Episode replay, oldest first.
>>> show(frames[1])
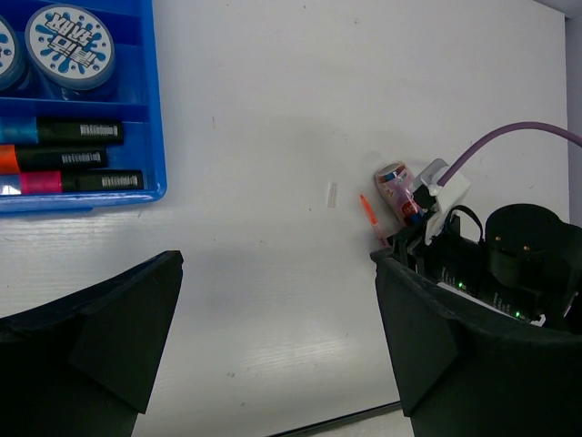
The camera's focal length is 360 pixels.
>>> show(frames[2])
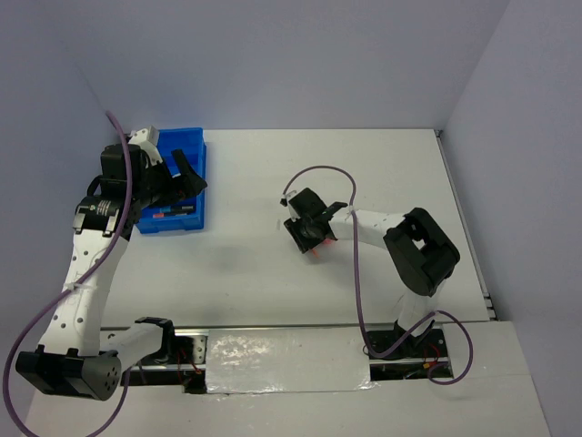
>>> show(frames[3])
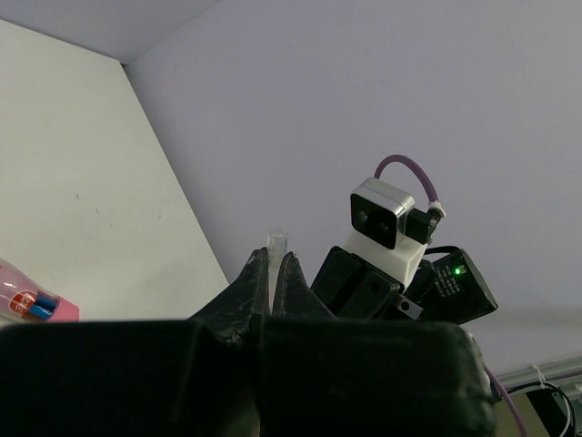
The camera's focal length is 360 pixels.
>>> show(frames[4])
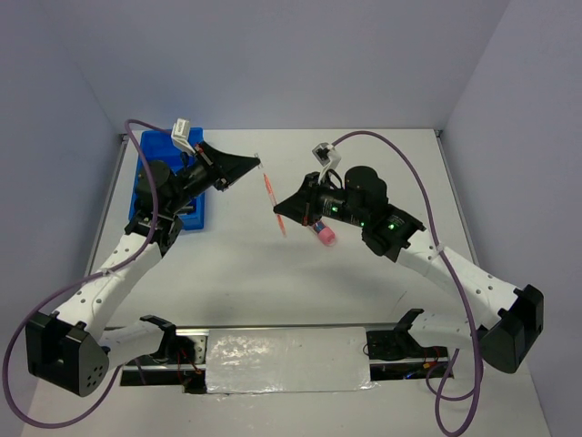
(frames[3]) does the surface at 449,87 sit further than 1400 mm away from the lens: No
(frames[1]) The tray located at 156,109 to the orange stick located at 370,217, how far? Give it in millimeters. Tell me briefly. Around 316 mm, point to point.
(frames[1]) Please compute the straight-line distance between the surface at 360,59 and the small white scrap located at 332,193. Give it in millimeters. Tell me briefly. ~200 mm
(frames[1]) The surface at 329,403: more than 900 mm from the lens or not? No
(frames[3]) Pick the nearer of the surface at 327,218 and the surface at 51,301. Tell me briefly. the surface at 51,301
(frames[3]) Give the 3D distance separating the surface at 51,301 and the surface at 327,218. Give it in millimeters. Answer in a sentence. I get 547 mm.
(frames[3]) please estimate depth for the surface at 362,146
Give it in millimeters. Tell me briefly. Roughly 757 mm.
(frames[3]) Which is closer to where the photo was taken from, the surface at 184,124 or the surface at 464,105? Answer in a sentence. The surface at 464,105 is closest.
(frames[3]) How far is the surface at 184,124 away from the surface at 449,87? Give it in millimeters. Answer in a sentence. That's roughly 576 mm.
